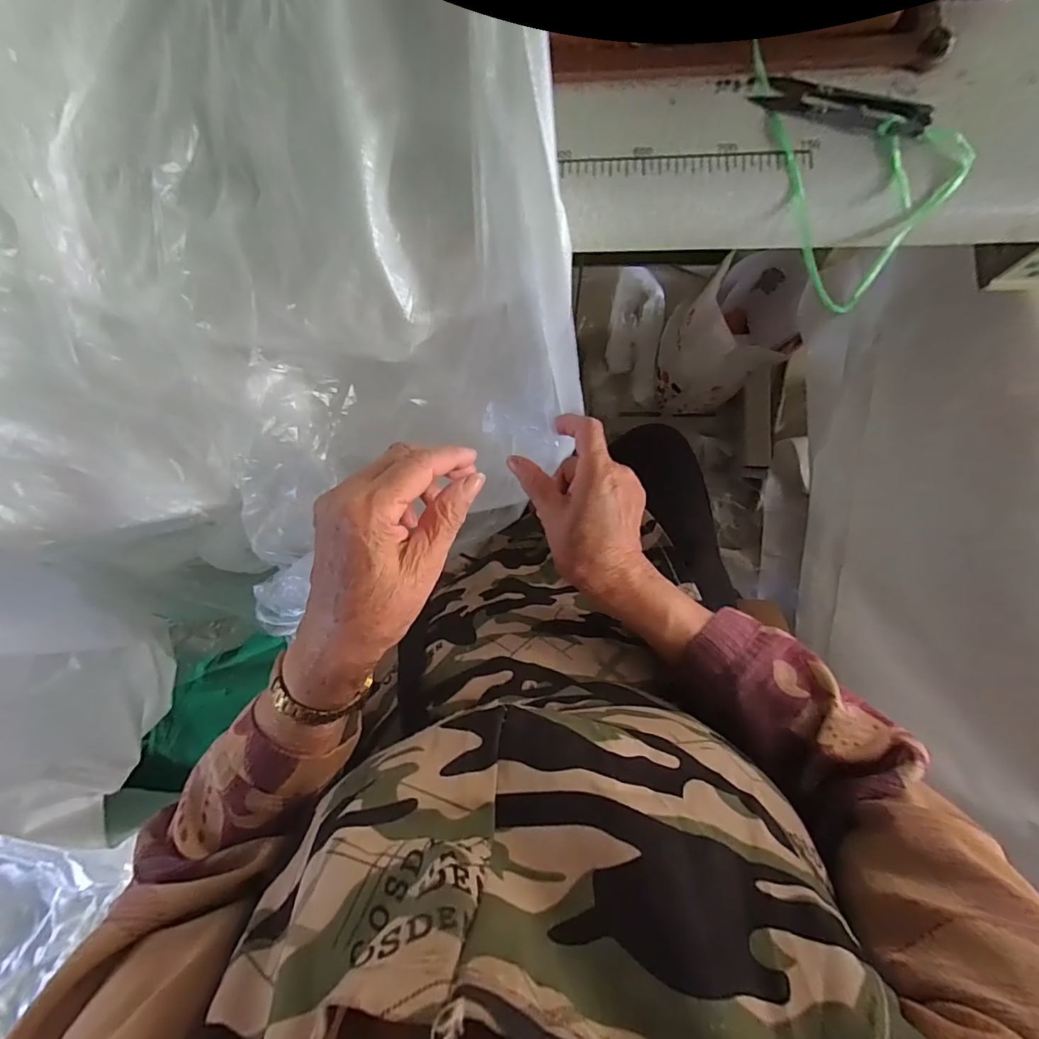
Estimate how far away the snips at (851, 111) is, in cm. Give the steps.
Opposite edges: (749, 95), (924, 132)
Real size ≈ 10.9 cm
Size in the image = sqrt((924 - 749)^2 + (132 - 95)^2) = 179 px
Focal length ≈ 500 px
Depth = focal length * real size / size in the image = 500 * 10.9 / 179 = 30.4 cm
